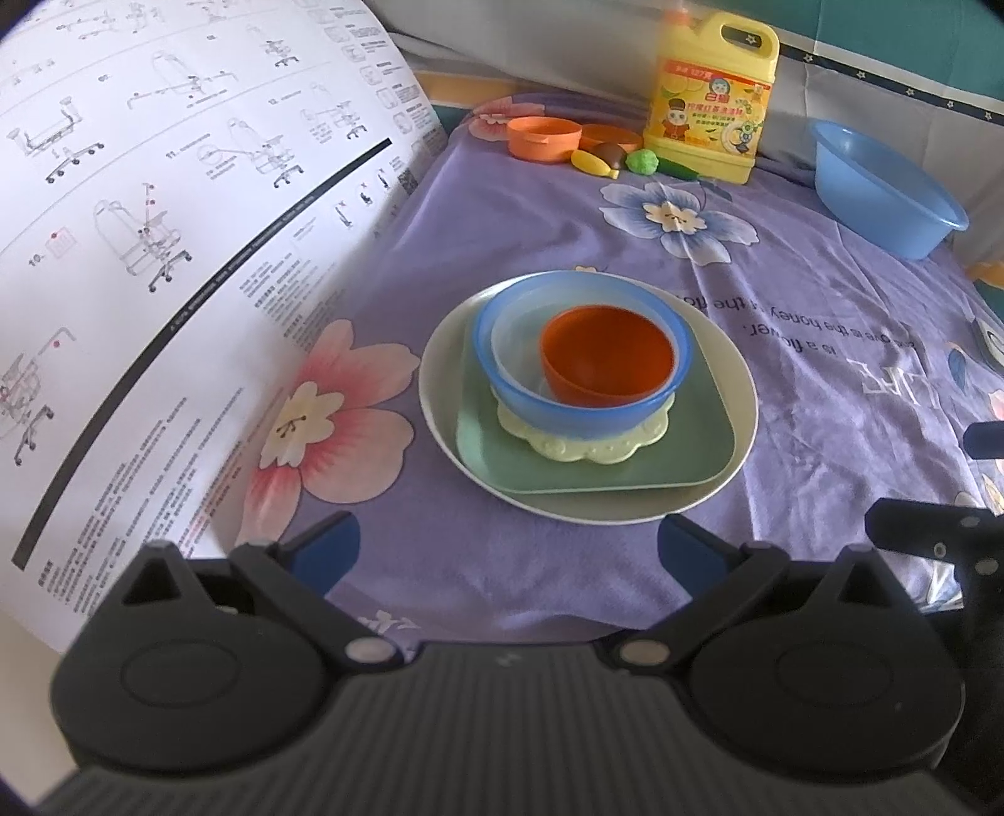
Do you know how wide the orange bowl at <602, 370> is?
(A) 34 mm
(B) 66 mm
(B) 66 mm

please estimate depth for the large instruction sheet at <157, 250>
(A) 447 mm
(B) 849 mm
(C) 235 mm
(C) 235 mm

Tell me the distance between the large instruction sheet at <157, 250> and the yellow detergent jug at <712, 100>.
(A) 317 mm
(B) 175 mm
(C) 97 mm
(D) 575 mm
(D) 575 mm

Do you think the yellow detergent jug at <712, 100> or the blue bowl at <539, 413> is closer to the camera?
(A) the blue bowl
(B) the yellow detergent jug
(A) the blue bowl

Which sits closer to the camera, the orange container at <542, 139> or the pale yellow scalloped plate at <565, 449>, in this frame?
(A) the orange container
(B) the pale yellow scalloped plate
(B) the pale yellow scalloped plate

